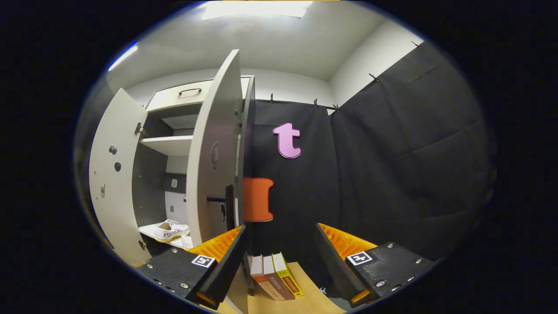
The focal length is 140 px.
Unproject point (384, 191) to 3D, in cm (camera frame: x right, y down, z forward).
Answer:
(56.6, 18.8, 57.4)

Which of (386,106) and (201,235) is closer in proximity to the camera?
(201,235)

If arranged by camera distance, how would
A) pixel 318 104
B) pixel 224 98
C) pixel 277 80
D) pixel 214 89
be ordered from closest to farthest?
pixel 214 89, pixel 224 98, pixel 318 104, pixel 277 80

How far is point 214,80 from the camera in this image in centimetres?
18.3

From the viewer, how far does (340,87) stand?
5.605ft

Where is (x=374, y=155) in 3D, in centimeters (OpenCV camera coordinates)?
(55.6, -3.6, 67.6)

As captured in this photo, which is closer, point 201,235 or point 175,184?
point 201,235

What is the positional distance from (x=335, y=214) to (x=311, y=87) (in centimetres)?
203.7

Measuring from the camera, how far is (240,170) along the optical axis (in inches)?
14.99

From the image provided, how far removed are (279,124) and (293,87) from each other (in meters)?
1.279

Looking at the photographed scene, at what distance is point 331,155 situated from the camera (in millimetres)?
950

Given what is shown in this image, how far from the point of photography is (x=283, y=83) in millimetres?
1811

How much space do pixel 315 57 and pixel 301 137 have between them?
178.0cm

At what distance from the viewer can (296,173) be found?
889 millimetres

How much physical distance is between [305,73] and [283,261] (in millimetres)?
2728

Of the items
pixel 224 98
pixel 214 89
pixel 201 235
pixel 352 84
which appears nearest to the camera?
pixel 201 235

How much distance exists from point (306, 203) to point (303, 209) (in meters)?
0.043

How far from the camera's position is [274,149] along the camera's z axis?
0.920 m

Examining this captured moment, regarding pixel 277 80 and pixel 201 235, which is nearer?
pixel 201 235

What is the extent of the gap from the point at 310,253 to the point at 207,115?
999 millimetres

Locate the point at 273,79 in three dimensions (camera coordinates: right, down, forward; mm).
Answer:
(-99, -1414, 1809)

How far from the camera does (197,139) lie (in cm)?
15.4

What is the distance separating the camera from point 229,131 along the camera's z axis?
0.988 feet
